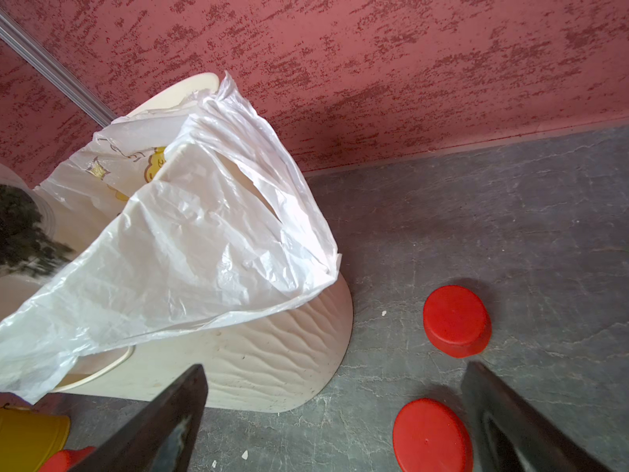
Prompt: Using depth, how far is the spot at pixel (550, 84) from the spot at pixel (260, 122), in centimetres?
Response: Somewhere around 42.8 centimetres.

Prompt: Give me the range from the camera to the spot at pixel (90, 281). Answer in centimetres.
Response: 12.6 centimetres.

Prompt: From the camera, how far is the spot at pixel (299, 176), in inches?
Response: Roughly 6.0 inches from the viewpoint.

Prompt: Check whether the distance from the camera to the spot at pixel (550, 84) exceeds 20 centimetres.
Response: Yes

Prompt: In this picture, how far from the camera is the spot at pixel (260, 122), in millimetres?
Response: Close to 158 millimetres.

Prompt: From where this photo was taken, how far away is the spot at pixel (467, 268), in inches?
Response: 13.0 inches, roughly.

